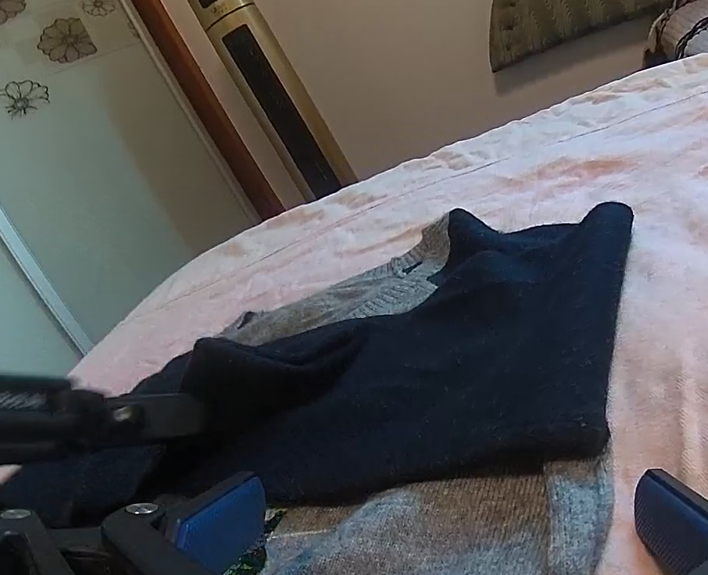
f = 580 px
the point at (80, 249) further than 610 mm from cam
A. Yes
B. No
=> A. Yes
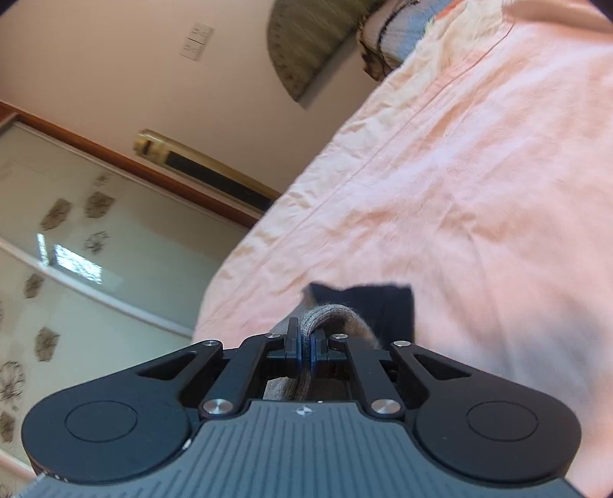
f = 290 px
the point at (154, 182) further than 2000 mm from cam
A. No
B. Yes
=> A. No
